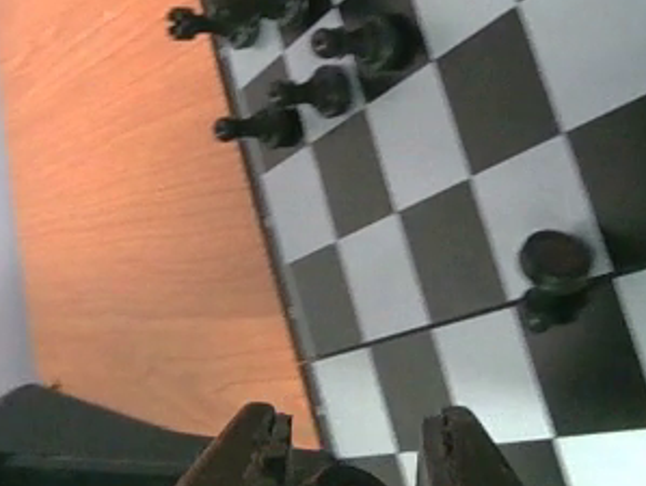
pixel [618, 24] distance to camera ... 166 millimeters
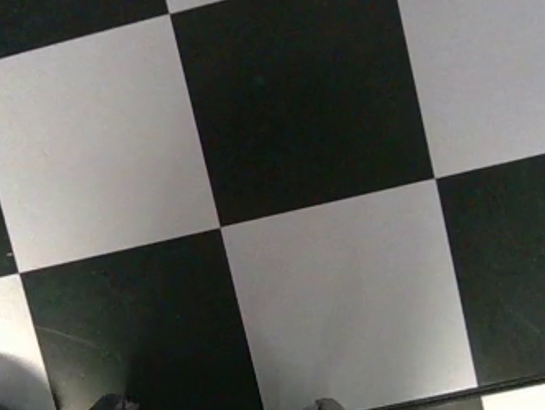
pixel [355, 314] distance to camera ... 96 millimeters
